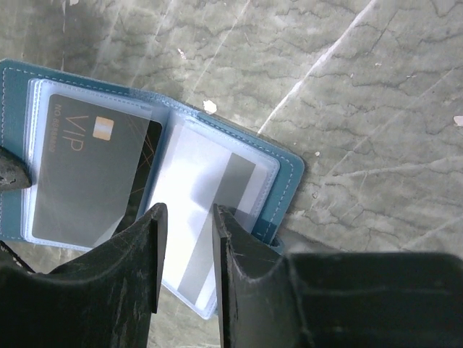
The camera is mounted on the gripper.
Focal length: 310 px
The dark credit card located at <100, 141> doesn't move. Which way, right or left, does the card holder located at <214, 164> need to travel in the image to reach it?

left

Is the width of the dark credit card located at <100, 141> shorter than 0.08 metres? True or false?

true

